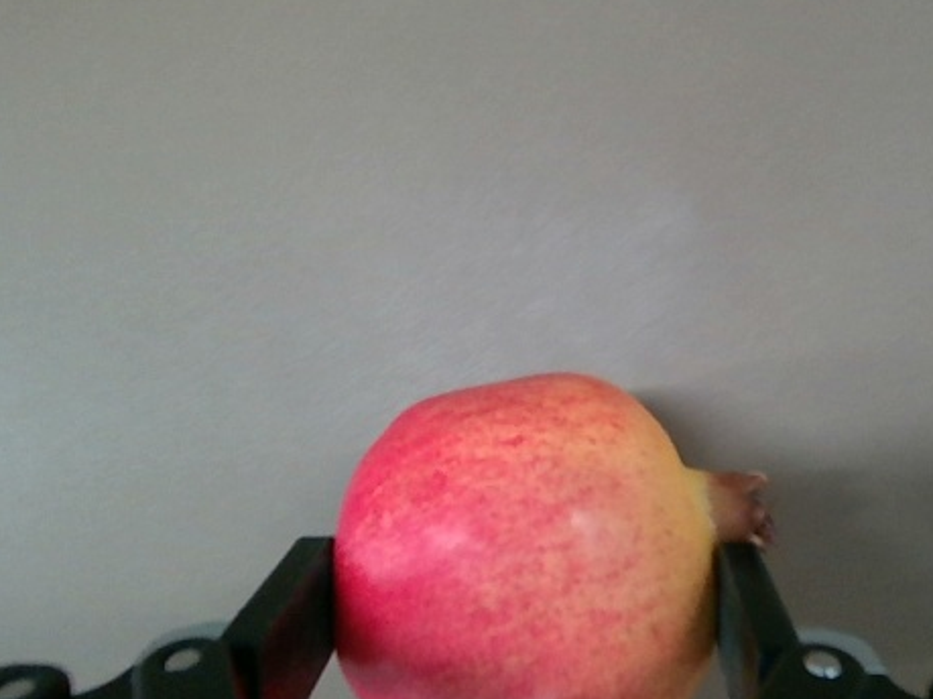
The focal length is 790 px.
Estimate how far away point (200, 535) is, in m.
0.225
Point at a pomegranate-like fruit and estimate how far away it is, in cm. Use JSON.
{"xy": [527, 537], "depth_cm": 12.6}
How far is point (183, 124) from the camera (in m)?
0.245
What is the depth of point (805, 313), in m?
0.204
